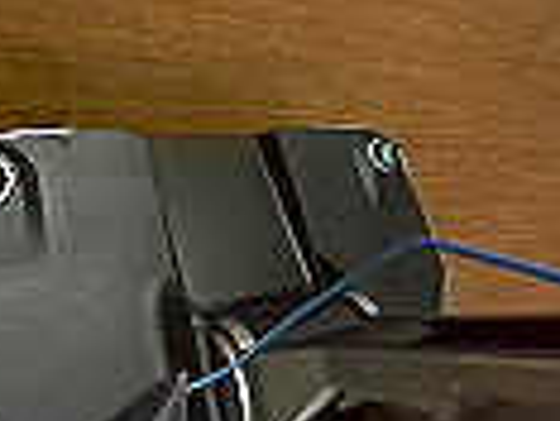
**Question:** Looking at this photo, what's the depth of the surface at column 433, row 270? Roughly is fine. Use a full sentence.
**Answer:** The distance from the camera to the surface at column 433, row 270 is 68 cm.

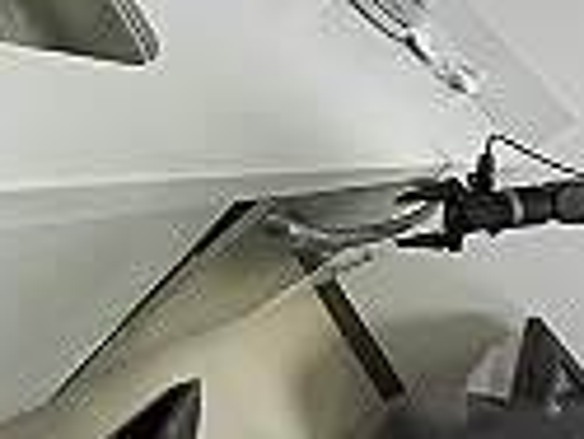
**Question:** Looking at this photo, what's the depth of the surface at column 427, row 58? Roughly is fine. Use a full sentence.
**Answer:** The distance from the camera to the surface at column 427, row 58 is 114 cm.

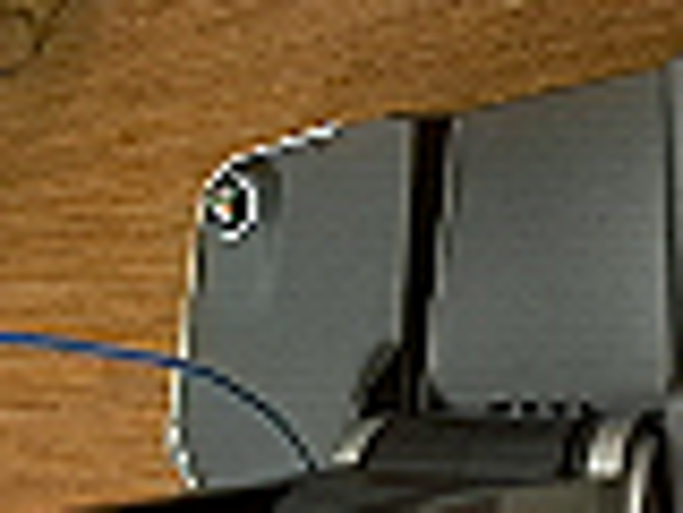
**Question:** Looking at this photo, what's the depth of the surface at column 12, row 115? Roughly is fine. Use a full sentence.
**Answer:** The distance from the camera to the surface at column 12, row 115 is 124 cm.

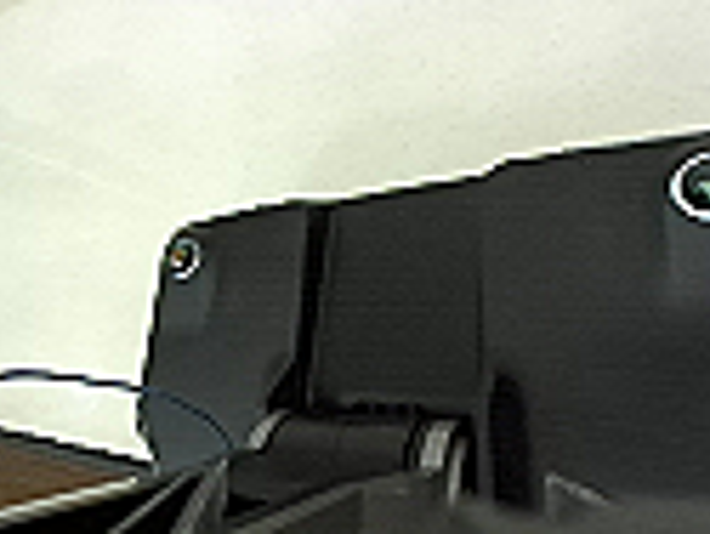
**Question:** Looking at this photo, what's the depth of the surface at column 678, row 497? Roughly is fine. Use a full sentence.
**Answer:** The distance from the camera to the surface at column 678, row 497 is 38 cm.

